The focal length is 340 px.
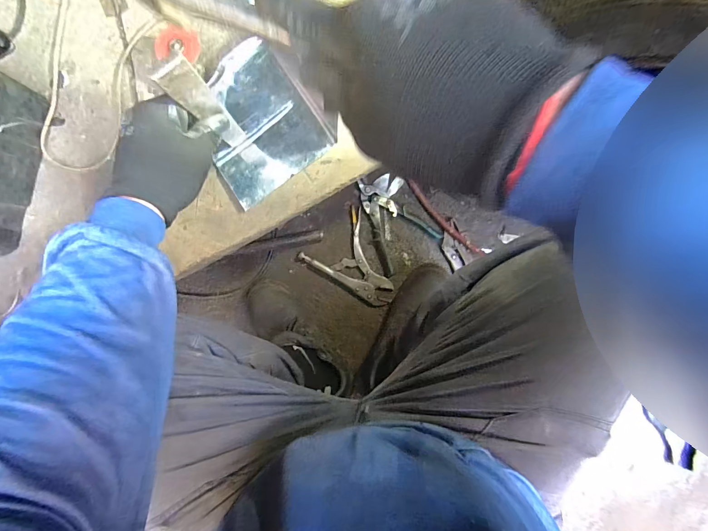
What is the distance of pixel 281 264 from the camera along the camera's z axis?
0.77 m

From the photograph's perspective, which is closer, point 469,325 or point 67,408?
point 67,408

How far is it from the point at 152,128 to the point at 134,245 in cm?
12.0

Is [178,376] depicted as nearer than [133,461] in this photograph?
No

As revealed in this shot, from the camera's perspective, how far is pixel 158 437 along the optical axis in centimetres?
31.3

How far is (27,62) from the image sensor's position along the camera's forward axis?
773 mm

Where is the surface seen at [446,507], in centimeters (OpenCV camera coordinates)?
(7.0, 18.3, 26.0)

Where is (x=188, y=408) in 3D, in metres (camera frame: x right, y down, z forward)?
(-0.175, 0.152, 0.364)

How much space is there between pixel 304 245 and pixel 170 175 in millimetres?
426

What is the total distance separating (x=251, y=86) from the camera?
0.47 metres

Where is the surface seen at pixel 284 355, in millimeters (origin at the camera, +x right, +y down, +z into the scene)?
(-113, 147, 562)

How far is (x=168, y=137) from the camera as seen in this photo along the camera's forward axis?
0.34 metres

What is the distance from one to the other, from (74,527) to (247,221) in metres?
0.34

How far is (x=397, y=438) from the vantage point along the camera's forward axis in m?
0.31

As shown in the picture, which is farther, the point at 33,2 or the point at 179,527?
the point at 33,2

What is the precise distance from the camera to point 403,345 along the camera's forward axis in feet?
1.83

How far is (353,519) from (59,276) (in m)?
0.29

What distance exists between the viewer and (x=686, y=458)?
767 mm

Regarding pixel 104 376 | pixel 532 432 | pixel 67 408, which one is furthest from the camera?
pixel 532 432

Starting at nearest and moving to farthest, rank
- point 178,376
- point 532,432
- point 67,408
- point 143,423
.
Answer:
point 67,408 < point 143,423 < point 532,432 < point 178,376

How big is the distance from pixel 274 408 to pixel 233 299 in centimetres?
42.7

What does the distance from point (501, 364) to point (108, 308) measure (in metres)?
0.36

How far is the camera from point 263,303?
712 mm
